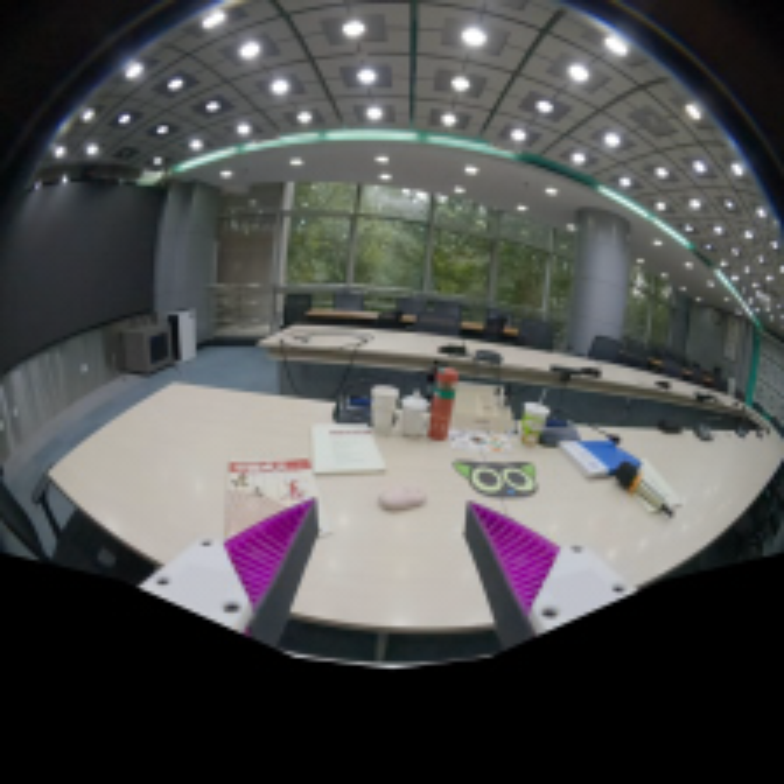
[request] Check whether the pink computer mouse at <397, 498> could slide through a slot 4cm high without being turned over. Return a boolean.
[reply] true
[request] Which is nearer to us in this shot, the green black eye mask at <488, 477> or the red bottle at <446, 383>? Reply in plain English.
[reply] Between the green black eye mask at <488, 477> and the red bottle at <446, 383>, the lens is nearest to the green black eye mask.
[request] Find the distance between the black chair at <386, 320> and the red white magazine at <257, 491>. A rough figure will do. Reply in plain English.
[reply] The real-world distance between the black chair at <386, 320> and the red white magazine at <257, 491> is approximately 275cm.
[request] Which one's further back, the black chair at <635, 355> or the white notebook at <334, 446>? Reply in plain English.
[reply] Comparing the white notebook at <334, 446> and the black chair at <635, 355>, the more distant object is the black chair.
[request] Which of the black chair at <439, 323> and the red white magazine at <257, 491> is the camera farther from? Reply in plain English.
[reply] As for the black chair at <439, 323> and the red white magazine at <257, 491>, the farther away is the black chair.
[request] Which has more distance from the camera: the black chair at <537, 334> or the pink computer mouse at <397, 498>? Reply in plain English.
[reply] Ranking the pink computer mouse at <397, 498> and the black chair at <537, 334> by depth, the farther comes out as the black chair.
